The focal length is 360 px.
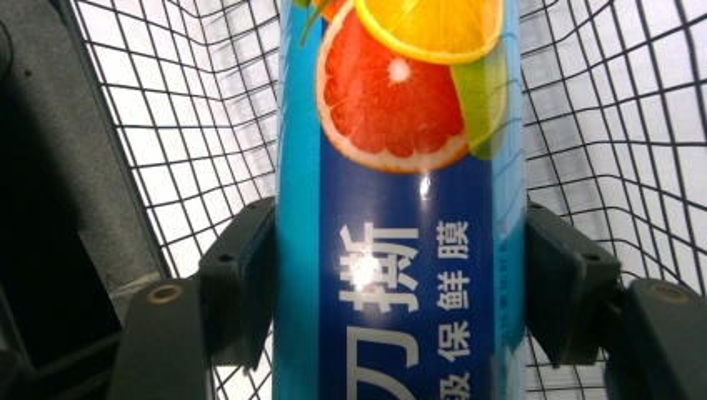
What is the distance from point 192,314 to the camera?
6.2 centimetres

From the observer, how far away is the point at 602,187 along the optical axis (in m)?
0.14

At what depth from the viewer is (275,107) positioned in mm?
171

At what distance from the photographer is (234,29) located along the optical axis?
0.17m

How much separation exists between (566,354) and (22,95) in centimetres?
152.9

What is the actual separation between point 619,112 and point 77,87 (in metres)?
1.31

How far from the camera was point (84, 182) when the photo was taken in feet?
3.66

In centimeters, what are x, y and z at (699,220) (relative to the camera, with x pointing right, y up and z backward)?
(12.6, -0.7, -13.1)

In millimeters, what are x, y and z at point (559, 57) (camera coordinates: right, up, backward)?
(76, 53, -133)

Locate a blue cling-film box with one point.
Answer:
[399,207]

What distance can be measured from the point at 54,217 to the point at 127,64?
46.09 inches

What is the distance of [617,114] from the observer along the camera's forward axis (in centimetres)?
13.1

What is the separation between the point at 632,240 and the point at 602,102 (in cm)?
5.5

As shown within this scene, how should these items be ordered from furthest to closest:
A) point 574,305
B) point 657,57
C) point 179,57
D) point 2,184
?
point 2,184
point 179,57
point 657,57
point 574,305

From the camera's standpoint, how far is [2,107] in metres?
1.08

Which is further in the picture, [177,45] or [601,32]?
[177,45]

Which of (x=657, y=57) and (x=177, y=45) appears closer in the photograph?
(x=657, y=57)

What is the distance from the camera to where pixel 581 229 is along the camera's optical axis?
0.474 feet
